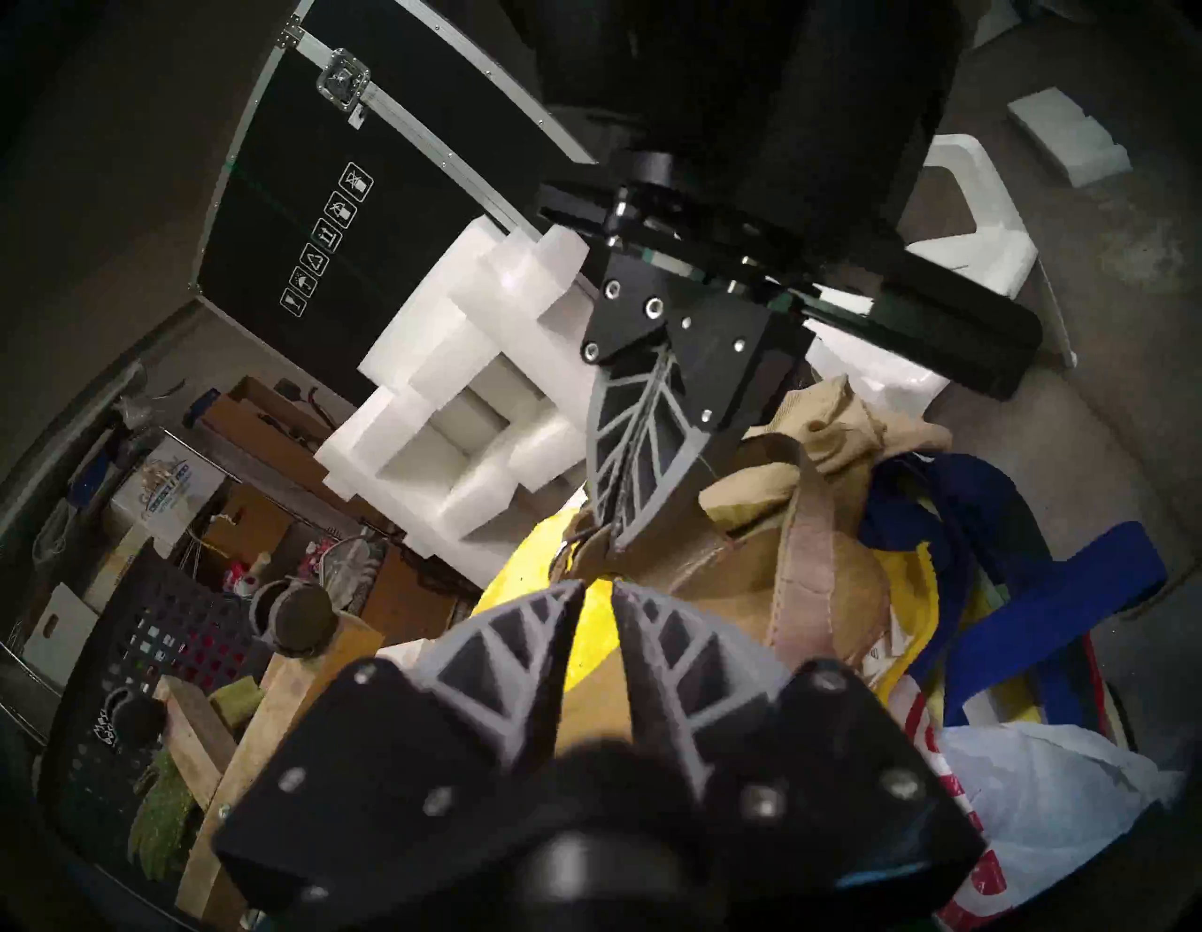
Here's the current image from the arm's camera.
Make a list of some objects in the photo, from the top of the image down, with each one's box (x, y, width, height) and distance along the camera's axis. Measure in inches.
white plastic chair: [806, 134, 231, 282], 27.8 in
cardboard box: [200, 376, 191, 153], 89.7 in
cardboard box: [108, 437, 118, 121], 64.2 in
cardboard box: [202, 484, 91, 82], 70.4 in
wooden plank: [154, 676, 83, 134], 10.7 in

